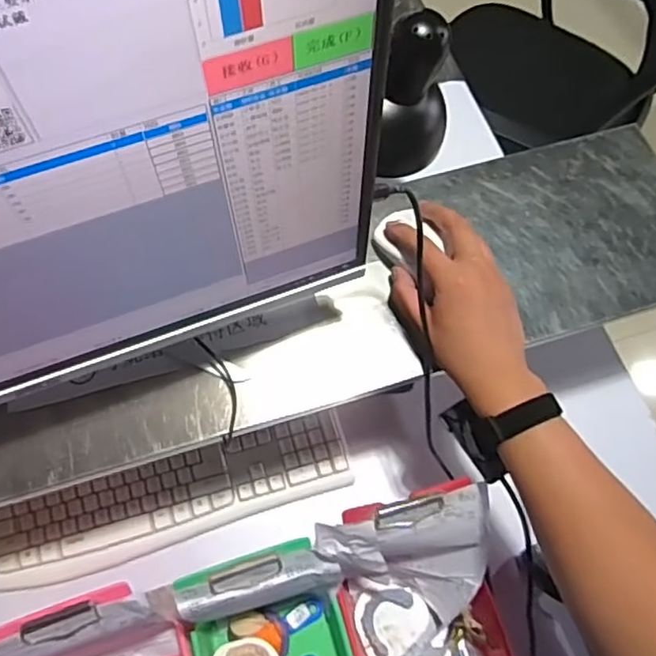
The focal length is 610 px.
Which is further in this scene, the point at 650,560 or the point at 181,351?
the point at 181,351

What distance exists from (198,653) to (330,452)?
0.25 meters

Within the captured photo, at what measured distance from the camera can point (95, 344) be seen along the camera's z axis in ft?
1.42

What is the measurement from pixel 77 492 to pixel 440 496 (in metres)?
0.41

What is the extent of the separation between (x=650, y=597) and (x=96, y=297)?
2.209 ft

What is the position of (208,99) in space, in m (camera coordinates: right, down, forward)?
(-0.059, -0.112, 0.284)

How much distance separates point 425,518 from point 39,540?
1.403 ft

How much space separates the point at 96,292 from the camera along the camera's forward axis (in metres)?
0.80

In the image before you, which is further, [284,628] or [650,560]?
[284,628]

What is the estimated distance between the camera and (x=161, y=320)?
45.1 centimetres

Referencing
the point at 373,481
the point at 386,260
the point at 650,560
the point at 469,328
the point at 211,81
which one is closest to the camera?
the point at 211,81

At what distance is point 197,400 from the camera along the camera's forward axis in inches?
21.10

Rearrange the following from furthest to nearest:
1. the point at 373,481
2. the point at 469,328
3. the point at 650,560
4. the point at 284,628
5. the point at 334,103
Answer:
the point at 373,481 → the point at 284,628 → the point at 469,328 → the point at 650,560 → the point at 334,103

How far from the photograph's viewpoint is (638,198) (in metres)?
0.64

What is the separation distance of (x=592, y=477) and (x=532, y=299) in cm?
17.2

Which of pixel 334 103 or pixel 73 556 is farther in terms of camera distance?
pixel 73 556

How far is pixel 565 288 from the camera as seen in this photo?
596 mm

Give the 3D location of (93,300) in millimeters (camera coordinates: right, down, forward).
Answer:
(-318, -38, 796)

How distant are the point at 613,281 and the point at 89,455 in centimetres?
50.6

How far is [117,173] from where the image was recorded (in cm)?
29.9

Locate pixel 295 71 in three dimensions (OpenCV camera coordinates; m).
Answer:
(-0.016, -0.128, 0.293)

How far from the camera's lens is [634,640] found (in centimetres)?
43.0

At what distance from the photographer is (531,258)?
1.979 feet
